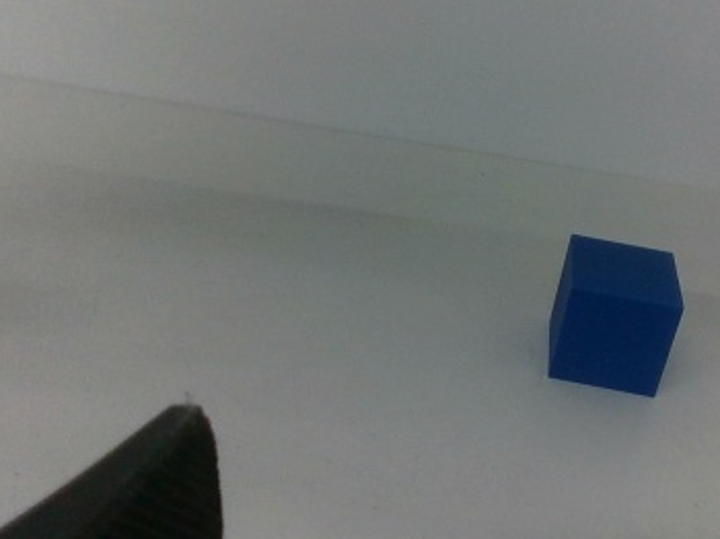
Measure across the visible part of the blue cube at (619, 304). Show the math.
True size ≈ 6.7 cm
Edges: (602, 388), (631, 245)
Size in the image = sqrt((631 - 602)^2 + (388 - 245)^2) = 146 px
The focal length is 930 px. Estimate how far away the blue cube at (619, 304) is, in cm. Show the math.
Depth = focal length * true size / size in the image = 930 * 6.7 / 146 = 42.7 cm
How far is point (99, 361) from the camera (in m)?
0.389
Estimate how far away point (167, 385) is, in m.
0.384
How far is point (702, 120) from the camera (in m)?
0.635
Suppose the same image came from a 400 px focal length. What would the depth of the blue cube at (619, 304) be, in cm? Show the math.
Depth = focal length * true size / size in the image = 400 * 6.7 / 146 = 18.4 cm
